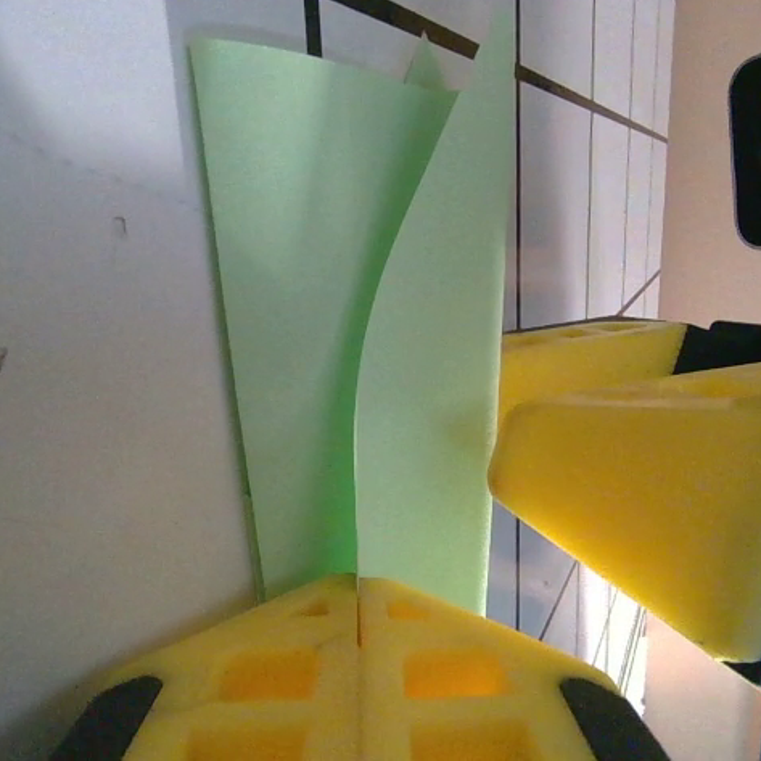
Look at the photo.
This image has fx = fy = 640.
tool-frame up/down offset to the paper at <320, 148>: 61 mm up
L/R offset from the fingertips to the paper at <320, 148>: 5 mm left
the paper at <320, 148> depth along approach from the gripper tips: 29 mm
